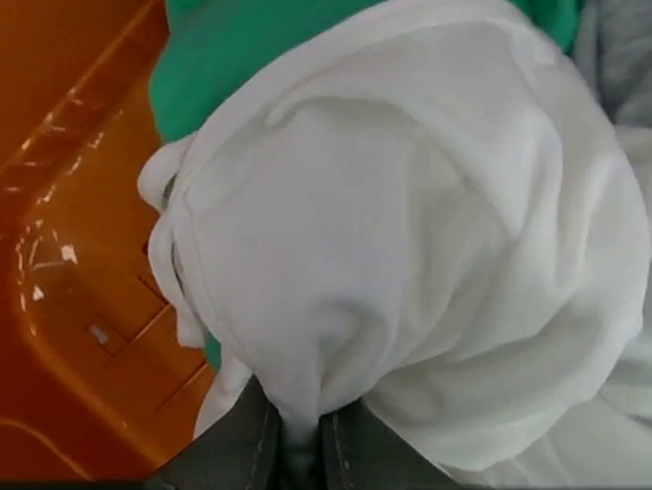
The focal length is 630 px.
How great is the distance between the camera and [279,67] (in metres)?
0.119

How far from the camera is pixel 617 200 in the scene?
109 mm

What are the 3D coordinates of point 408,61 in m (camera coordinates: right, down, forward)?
(0.015, -0.033, 0.115)

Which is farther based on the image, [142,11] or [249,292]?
[142,11]

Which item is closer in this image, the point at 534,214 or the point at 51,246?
the point at 534,214

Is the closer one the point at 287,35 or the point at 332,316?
the point at 332,316

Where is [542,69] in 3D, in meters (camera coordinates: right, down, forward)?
(0.040, -0.032, 0.117)

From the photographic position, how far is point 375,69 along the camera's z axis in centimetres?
11.5

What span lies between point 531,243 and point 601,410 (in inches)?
2.00

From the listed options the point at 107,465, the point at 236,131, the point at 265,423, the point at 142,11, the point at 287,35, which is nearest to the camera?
the point at 265,423

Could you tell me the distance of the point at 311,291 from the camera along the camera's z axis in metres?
0.111

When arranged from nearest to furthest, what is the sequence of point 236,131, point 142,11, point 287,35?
point 236,131 → point 287,35 → point 142,11

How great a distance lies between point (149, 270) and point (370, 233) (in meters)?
0.200

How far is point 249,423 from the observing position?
3.88 inches

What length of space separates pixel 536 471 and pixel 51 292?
0.238 m

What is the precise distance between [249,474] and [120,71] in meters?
0.215

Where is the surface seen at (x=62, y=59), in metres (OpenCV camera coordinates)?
(-0.090, -0.063, 0.217)

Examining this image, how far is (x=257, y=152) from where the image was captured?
119 millimetres

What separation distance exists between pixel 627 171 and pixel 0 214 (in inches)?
9.76

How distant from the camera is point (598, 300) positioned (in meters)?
0.107

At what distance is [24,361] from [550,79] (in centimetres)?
25.5

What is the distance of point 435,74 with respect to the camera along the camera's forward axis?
113mm

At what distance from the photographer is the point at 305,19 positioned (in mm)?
157
